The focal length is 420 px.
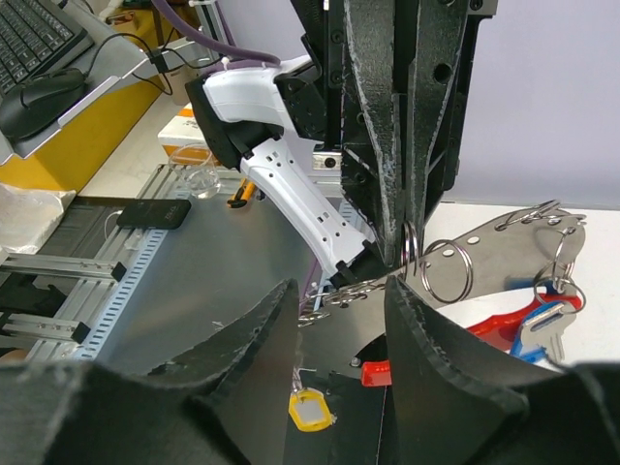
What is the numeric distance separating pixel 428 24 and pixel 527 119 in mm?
591

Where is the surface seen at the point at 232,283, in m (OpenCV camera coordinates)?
(-0.131, 0.088, 0.735)

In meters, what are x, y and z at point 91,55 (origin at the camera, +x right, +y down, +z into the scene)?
(-0.257, -0.210, 0.516)

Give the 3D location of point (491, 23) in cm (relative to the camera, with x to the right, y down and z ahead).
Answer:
(26.1, -30.0, 57.9)

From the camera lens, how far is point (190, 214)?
873 mm

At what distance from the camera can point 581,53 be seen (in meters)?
0.573

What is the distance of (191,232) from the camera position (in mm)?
839

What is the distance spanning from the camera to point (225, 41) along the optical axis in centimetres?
67.2

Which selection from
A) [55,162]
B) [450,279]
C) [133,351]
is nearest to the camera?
[450,279]

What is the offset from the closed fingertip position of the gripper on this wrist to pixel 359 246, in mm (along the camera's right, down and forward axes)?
(58, 0, 420)

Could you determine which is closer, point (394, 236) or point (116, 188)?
point (394, 236)

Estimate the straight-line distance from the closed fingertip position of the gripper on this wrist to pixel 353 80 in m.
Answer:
0.103

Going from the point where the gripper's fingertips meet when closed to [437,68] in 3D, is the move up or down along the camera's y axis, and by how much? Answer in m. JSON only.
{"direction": "up", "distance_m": 0.090}

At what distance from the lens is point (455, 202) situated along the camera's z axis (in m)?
0.785

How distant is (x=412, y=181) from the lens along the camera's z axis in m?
0.163

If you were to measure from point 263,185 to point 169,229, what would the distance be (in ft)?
1.201

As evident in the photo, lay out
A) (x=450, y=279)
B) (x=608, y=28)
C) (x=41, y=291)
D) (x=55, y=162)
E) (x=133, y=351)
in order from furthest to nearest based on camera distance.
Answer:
(x=55, y=162) → (x=41, y=291) → (x=133, y=351) → (x=608, y=28) → (x=450, y=279)

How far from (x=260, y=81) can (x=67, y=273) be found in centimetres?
62.6

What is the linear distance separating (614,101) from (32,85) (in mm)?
780

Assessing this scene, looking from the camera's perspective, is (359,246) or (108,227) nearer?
(359,246)

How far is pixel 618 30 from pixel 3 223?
2.574 metres

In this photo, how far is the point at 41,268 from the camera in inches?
33.10

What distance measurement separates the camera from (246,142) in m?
0.535

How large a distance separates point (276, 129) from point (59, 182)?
2.037m

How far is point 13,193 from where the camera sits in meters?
2.332

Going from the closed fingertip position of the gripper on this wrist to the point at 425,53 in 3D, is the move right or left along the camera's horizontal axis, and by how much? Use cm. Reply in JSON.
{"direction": "right", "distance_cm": 3.8}

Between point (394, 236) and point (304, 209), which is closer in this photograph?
point (394, 236)
